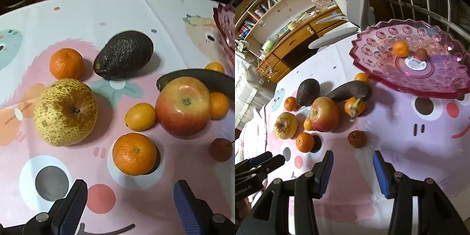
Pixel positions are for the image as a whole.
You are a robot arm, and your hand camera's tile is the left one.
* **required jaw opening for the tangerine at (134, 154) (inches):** 2.0
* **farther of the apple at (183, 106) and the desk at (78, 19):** desk
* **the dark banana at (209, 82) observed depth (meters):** 0.210
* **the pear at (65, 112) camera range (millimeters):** 149
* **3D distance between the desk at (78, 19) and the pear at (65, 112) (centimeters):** 21.5
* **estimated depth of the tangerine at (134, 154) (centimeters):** 17.1
